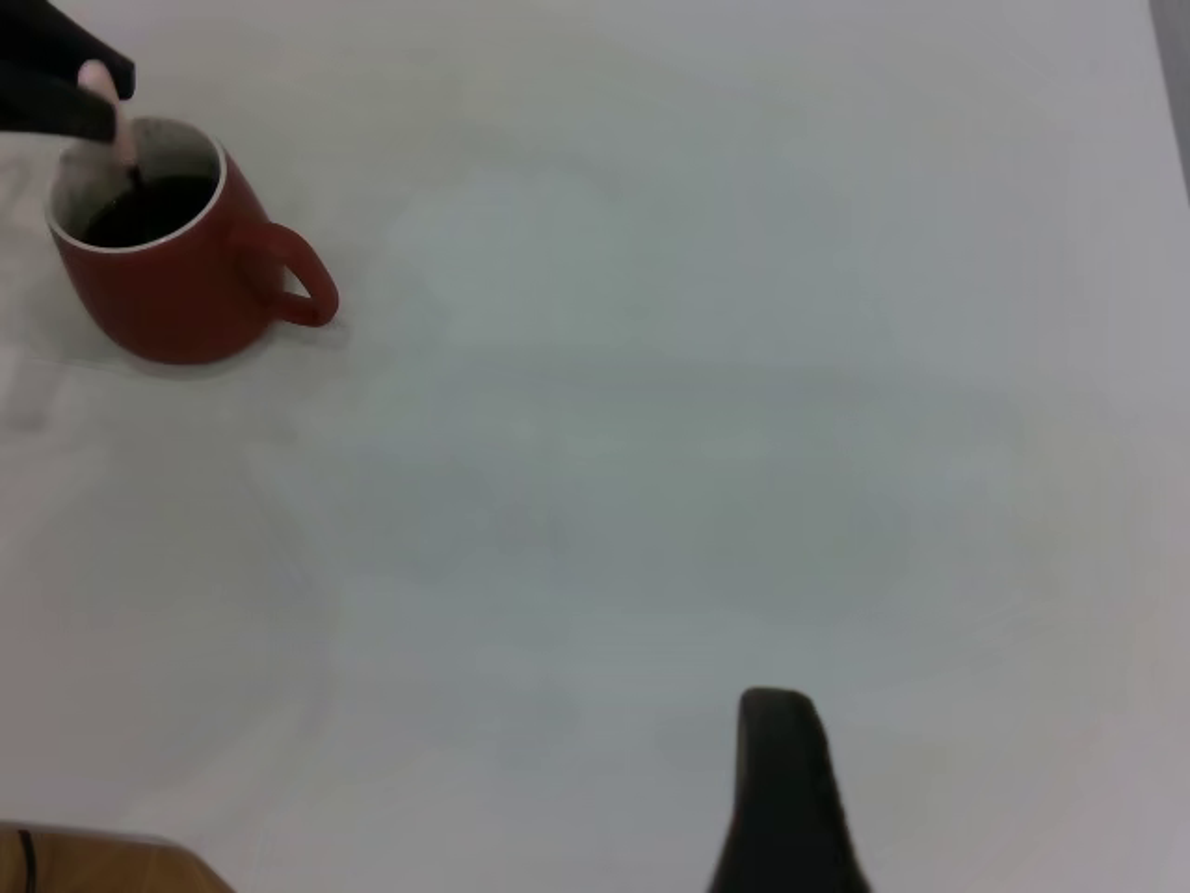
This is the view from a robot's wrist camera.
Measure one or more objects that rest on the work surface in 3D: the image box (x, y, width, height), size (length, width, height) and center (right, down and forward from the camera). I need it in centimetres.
1. red mug: [46, 117, 292, 246], [11.5, 8.5, 9.1], [-19.0, -9.7, 55.0] cm

